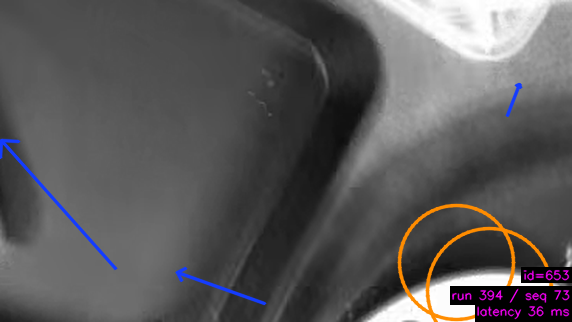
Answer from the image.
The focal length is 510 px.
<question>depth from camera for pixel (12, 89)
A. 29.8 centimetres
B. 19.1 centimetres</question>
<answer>B</answer>
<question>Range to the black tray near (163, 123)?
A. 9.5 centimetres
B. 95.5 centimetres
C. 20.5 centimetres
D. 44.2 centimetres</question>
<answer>C</answer>
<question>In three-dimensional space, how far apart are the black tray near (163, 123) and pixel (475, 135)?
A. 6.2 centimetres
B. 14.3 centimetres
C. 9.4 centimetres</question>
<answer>B</answer>
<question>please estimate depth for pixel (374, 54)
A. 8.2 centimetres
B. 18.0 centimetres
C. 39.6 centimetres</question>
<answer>B</answer>
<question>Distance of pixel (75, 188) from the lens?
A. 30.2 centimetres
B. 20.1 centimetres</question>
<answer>B</answer>
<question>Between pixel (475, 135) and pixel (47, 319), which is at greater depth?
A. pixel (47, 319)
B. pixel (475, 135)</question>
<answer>B</answer>
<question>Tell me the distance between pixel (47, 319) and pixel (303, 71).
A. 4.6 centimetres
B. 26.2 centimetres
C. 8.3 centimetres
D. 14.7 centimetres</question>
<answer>D</answer>
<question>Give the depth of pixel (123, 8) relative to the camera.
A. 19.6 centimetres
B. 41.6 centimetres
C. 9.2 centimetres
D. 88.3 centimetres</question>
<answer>A</answer>
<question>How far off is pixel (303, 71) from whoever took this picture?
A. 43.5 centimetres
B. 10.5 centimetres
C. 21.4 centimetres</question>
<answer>C</answer>
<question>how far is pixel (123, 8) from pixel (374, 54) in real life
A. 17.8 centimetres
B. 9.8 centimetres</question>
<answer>B</answer>
